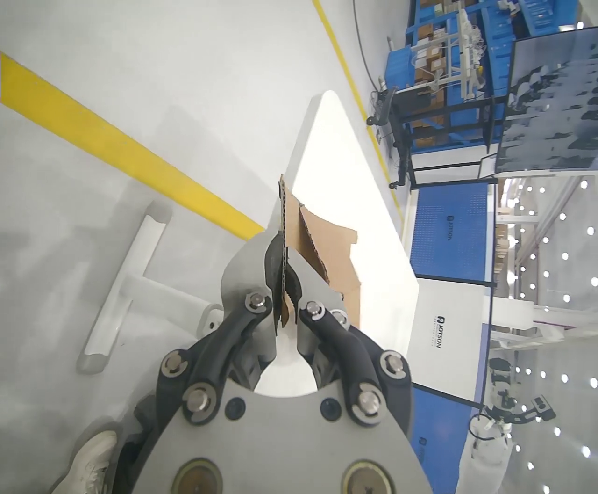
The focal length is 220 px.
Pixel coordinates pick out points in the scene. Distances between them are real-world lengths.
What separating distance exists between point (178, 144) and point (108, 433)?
86.1 centimetres

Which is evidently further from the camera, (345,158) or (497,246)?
(497,246)

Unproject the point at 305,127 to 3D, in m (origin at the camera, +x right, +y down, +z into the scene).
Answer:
(0.020, -0.125, 0.221)

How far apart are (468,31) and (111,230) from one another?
3.086 metres

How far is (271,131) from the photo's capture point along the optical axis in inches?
40.91

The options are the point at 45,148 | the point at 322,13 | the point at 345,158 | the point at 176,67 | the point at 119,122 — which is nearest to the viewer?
the point at 345,158

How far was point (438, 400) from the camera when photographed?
2577 millimetres

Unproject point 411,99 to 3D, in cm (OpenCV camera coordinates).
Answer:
(115.9, -139.1, 197.3)

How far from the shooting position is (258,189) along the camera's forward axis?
0.999 metres

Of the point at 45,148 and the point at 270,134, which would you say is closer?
the point at 45,148

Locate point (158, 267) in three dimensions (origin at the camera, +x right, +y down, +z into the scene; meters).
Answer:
(-0.394, 0.049, 0.683)

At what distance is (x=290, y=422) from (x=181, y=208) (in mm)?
782

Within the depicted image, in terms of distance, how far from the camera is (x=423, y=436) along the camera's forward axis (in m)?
2.527

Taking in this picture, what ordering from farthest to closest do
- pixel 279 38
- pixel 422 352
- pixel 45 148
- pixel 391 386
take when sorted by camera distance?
pixel 422 352 > pixel 279 38 > pixel 45 148 > pixel 391 386

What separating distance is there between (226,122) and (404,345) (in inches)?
43.14

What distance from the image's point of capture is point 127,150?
0.599 meters

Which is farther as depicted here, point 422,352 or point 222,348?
point 422,352

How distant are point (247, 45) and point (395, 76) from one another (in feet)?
7.158

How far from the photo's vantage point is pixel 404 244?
3504 millimetres

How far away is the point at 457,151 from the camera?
111.69 inches

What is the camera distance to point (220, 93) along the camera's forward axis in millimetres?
814

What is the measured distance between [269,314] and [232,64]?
108.4cm

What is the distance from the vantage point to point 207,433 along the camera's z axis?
0.052m
